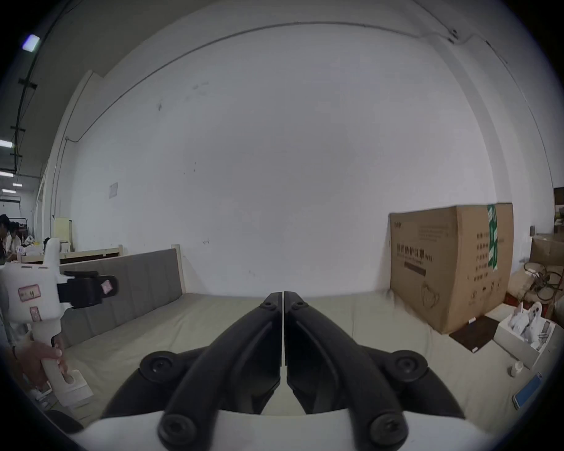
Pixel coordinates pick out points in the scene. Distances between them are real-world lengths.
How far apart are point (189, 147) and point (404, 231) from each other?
163.8 cm

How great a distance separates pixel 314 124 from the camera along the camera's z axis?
3.512ft

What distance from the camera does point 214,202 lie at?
3.866 ft

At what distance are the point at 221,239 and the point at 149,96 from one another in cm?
206.5

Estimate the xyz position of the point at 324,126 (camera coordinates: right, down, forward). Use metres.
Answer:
(0.295, -0.681, 1.061)

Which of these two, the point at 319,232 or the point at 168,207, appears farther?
the point at 168,207

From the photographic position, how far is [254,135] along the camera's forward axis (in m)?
1.133

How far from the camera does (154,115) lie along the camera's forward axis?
129.3cm

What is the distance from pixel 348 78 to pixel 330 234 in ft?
4.109

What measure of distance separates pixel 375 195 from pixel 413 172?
14.61 inches

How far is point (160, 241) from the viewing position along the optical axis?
4.132 feet

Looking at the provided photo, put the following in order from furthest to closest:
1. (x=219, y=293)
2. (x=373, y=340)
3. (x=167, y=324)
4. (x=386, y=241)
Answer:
1. (x=219, y=293)
2. (x=386, y=241)
3. (x=167, y=324)
4. (x=373, y=340)

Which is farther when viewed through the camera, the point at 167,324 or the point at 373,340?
the point at 167,324

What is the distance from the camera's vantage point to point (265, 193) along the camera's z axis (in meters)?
1.126

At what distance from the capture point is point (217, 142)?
46.32 inches

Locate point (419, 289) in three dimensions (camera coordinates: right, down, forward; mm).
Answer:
(668, 316, 646)

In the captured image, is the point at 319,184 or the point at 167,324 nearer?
the point at 167,324

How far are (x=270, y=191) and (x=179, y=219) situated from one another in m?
0.758

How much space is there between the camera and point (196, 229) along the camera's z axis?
120.2 cm

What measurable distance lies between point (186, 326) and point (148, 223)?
1073 millimetres

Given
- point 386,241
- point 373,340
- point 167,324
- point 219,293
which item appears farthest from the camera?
point 219,293

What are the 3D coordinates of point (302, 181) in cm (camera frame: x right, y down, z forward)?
(13.4, -28.0, 109.1)

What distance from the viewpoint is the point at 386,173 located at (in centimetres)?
100.5
